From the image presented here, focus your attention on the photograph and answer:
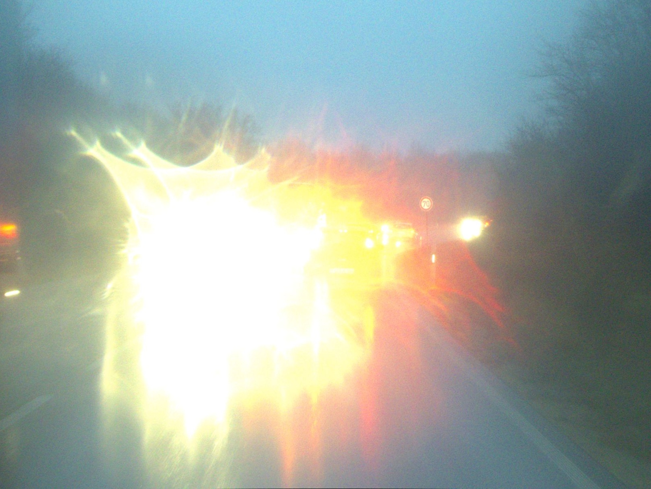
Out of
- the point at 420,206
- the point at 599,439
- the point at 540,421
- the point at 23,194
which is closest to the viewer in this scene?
the point at 599,439

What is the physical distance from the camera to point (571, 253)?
136 ft

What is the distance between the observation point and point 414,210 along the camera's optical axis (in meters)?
73.4

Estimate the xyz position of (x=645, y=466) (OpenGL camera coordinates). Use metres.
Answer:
(2.09, -1.44, -9.10)

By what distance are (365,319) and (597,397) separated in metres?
16.3

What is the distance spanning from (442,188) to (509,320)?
51622mm

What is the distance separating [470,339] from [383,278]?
10.1 metres

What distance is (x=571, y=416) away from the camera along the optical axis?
11.4 m

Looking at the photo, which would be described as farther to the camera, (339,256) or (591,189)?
(591,189)

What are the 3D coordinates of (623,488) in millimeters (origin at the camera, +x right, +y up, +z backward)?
(1853, -1508, -8689)

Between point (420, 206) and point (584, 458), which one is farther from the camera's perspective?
point (420, 206)

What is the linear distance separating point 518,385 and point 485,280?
18.5m

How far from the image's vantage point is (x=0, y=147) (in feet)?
44.1

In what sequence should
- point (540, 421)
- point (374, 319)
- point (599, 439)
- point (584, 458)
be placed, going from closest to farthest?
point (584, 458) → point (599, 439) → point (540, 421) → point (374, 319)

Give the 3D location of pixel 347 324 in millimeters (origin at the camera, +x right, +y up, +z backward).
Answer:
(459, -1622, -28696)

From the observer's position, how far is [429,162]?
7320 centimetres

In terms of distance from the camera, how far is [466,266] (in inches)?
1284

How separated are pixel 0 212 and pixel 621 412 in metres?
6.05

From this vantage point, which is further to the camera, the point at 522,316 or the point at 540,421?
the point at 522,316

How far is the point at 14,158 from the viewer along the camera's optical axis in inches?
541

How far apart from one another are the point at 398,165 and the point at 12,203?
60.0 m

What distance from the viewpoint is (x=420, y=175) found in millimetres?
73336

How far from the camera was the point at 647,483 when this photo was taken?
876 centimetres
